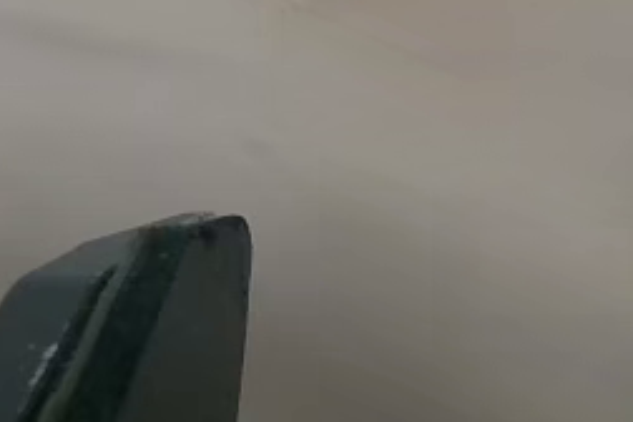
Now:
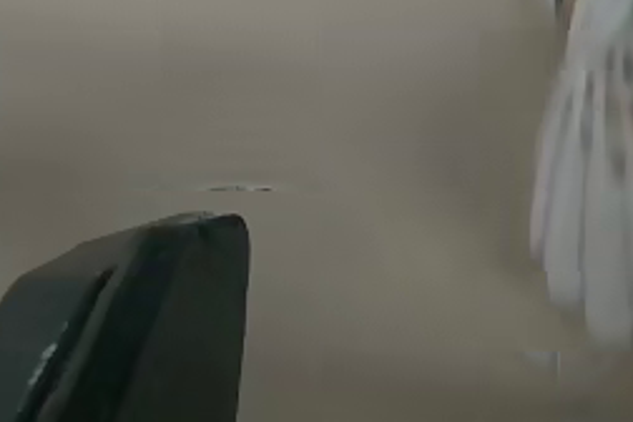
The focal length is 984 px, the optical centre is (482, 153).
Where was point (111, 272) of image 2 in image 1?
on the gripper
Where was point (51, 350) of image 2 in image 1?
on the gripper
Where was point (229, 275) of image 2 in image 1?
on the gripper
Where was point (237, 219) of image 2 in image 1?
on the gripper
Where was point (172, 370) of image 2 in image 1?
on the gripper
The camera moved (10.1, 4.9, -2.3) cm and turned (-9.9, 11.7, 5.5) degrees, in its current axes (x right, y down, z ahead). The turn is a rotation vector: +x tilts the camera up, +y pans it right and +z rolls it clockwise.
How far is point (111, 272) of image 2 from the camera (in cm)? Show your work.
In image 1: it moves with the camera, so can't triangulate
Estimated depth ≈ 7.4 cm
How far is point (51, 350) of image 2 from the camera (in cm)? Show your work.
In image 1: it moves with the camera, so can't triangulate
Estimated depth ≈ 6.5 cm
